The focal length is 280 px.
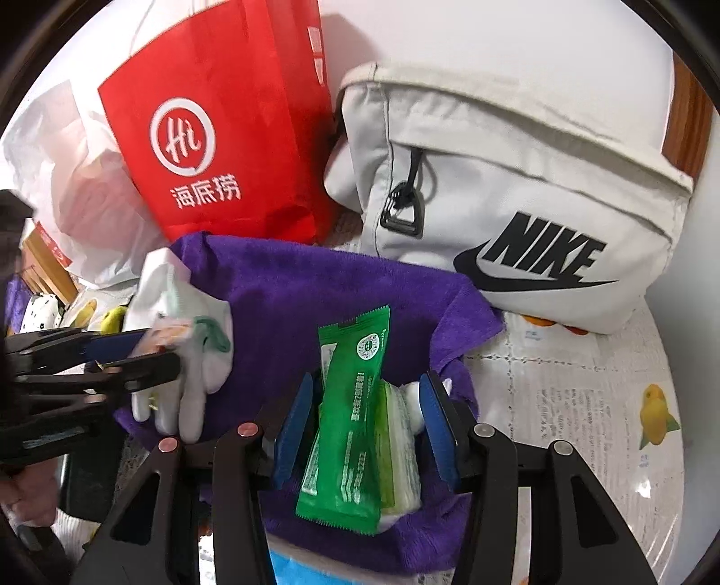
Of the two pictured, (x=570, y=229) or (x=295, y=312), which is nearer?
(x=570, y=229)

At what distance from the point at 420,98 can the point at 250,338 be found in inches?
8.92

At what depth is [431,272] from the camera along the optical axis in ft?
0.696

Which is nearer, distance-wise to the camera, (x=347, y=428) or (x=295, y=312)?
(x=347, y=428)

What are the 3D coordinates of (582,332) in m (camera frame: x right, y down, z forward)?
(0.208, 0.025, 0.205)

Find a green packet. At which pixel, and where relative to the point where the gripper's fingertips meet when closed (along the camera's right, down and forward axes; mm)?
(356, 419), offset (-6, 23, 7)

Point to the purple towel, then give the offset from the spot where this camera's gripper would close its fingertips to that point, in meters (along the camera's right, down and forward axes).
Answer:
(315,288), offset (-0.047, -0.052, 0.118)

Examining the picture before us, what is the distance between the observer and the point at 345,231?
30.9 centimetres

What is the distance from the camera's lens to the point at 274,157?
0.662 ft

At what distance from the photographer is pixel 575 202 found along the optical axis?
0.459ft

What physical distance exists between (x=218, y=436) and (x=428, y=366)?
16.4 centimetres

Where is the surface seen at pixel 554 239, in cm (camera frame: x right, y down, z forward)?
(12.9, -4.6, 15.5)

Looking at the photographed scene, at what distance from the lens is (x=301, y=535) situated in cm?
10.8

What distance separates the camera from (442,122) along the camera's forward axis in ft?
0.471

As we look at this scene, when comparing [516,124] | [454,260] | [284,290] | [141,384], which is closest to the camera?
[141,384]

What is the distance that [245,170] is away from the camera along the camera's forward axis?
0.210 metres

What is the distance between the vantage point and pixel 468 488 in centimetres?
6.2

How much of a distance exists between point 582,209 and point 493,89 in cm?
10.0

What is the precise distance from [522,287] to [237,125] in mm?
263
